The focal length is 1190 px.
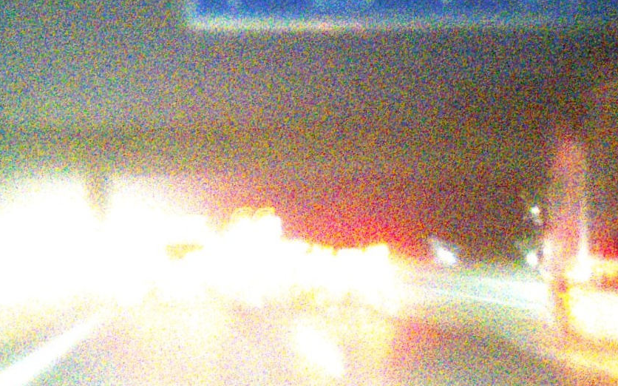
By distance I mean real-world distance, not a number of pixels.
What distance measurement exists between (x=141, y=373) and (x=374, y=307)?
1164 cm

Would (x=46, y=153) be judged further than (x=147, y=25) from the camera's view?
Yes

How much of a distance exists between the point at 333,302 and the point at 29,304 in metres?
6.54

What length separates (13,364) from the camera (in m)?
14.5

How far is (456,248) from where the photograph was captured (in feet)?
214

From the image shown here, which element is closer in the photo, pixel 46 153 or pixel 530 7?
pixel 530 7

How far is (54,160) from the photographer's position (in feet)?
180

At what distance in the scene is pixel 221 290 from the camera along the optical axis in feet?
90.8

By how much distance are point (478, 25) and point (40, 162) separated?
122 feet

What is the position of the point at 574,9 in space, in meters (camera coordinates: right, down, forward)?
(4.56, -3.01, 21.15)

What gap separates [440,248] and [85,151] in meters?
20.8

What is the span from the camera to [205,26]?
20694 mm

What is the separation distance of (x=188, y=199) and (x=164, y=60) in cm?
235

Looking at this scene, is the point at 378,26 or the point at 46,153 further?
the point at 46,153

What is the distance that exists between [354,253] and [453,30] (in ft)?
19.5

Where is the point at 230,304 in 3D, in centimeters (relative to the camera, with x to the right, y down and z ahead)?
(-184, 246, 2767)

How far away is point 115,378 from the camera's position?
1334cm

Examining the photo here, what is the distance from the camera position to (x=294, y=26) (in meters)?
22.8

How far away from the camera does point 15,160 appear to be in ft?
180

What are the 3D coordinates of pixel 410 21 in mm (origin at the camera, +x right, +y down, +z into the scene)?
(1741, -2815, 20950)

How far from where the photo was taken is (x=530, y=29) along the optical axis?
2108 cm
